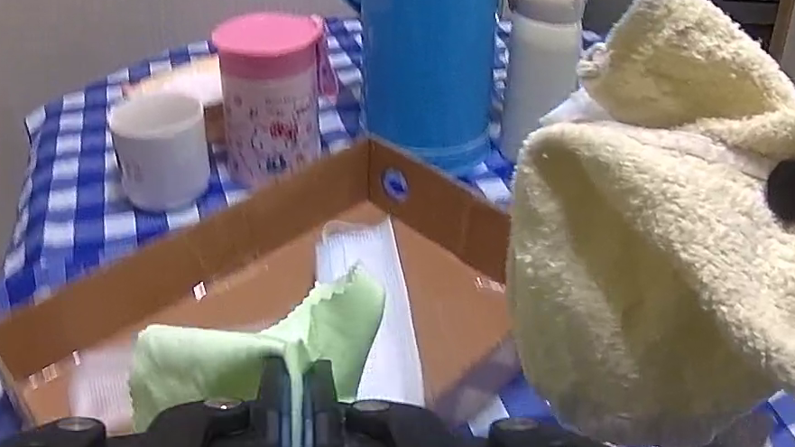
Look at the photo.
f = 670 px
The yellow towel seen at (x=697, y=258) and the open cardboard box seen at (x=173, y=258) are 35.7 cm apart.
Of the white mug seen at (x=161, y=152) and the open cardboard box seen at (x=173, y=258), the one with the larger depth is the white mug.
The white mug seen at (x=161, y=152) is roughly 7.7 cm across.
The 3D distance between the white mug seen at (x=161, y=152) and the thin green cloth seen at (x=228, y=349) comes to 41.1 cm.
